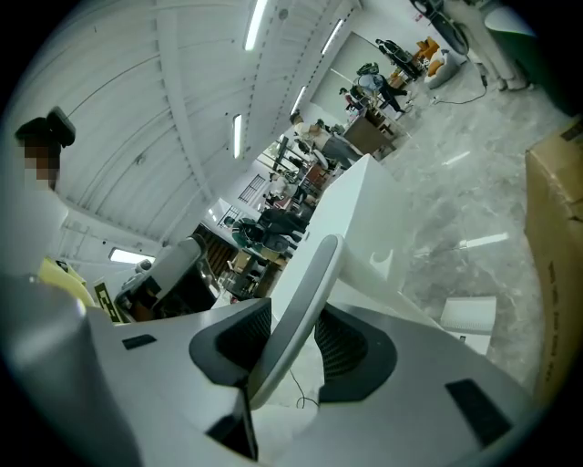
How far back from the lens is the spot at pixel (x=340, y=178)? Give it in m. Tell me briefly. 1.35 m from the camera.
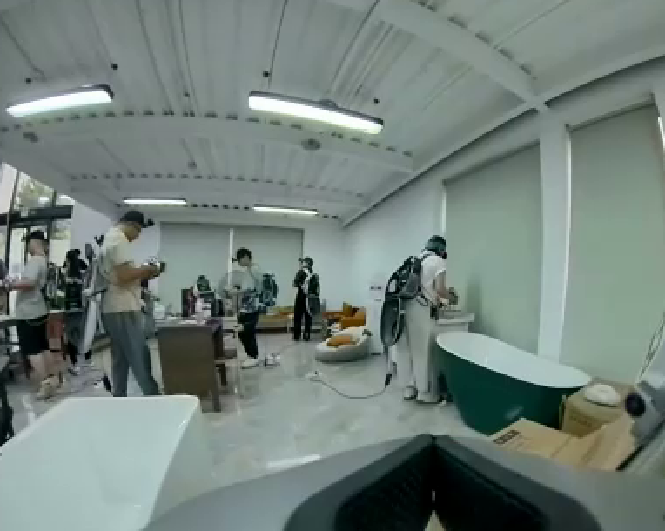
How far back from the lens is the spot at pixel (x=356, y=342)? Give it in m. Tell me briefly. 3.81 m from the camera.
